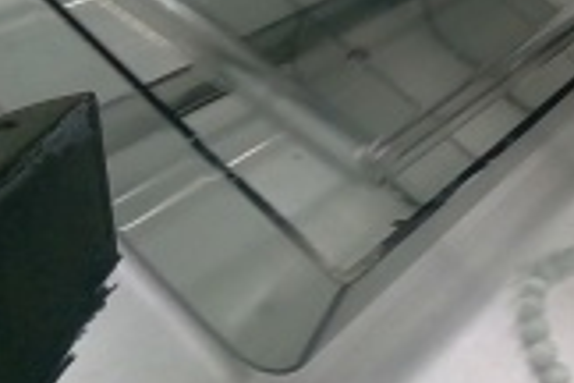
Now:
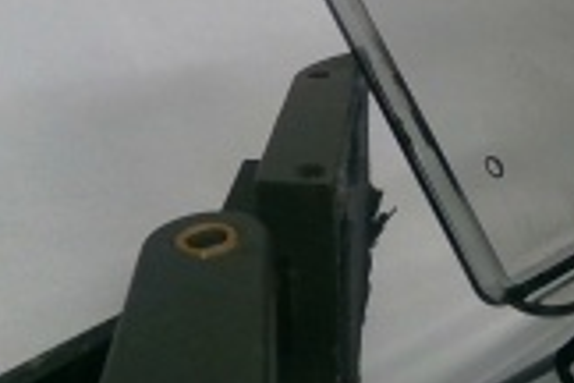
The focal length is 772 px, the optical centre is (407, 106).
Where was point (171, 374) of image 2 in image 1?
on the gripper
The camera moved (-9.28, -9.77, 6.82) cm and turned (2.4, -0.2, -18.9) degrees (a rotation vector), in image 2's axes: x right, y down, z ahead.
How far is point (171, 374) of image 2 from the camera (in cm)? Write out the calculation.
Match in image 1: it moves with the camera, so can't triangulate
Depth by eye ≈ 5.4 cm
